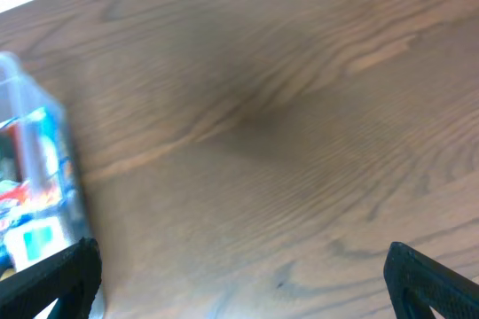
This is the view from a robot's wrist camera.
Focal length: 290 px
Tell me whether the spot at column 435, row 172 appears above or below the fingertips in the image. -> The spot at column 435, row 172 appears above the fingertips in the image.
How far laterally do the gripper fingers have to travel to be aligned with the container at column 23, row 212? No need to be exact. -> From here, 24 centimeters left.
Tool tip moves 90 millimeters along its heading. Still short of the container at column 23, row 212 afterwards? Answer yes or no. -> Yes.
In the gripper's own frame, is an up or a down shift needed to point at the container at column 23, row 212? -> Shift down.
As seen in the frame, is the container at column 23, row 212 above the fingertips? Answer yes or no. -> Yes.
